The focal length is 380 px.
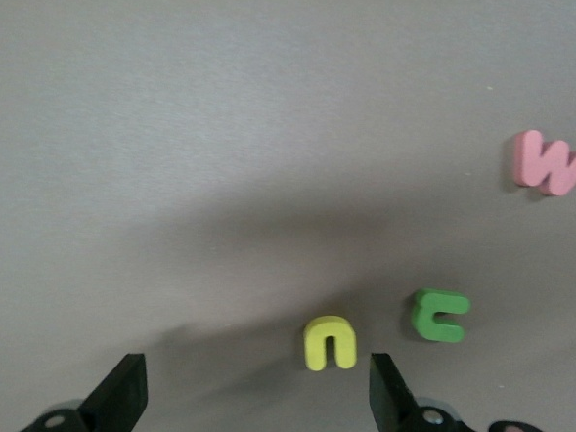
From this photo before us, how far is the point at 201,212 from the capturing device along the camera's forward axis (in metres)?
0.173

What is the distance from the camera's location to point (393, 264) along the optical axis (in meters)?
0.182

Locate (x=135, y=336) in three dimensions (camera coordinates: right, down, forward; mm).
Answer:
(-73, 58, 178)

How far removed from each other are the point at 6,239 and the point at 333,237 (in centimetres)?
15.0

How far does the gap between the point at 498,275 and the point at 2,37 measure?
249mm

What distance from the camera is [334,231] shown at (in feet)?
0.585

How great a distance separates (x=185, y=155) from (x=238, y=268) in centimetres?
5.7

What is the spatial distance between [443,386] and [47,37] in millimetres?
246

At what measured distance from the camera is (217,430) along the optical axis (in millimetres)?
187

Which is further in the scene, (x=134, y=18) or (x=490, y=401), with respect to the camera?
(x=490, y=401)

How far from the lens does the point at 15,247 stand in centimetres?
17.0

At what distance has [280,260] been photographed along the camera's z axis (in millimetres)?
178

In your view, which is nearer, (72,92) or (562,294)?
(72,92)

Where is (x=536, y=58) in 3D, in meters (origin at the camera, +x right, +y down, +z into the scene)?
(0.114, -0.072, 0.174)

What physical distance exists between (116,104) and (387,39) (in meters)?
0.123

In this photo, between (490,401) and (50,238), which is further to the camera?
(490,401)

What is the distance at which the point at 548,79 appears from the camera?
0.176 meters

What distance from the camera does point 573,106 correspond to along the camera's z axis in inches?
7.02

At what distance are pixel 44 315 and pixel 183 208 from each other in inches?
3.27

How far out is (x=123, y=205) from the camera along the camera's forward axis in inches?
6.71

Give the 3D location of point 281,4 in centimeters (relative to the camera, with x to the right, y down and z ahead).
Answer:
(-0.3, -9.2, 16.4)
